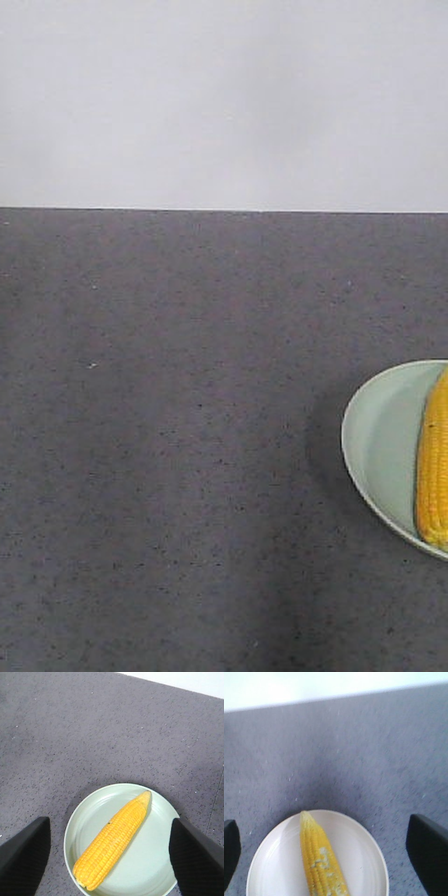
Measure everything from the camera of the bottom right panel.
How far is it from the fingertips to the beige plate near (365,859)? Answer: approx. 25.9 centimetres
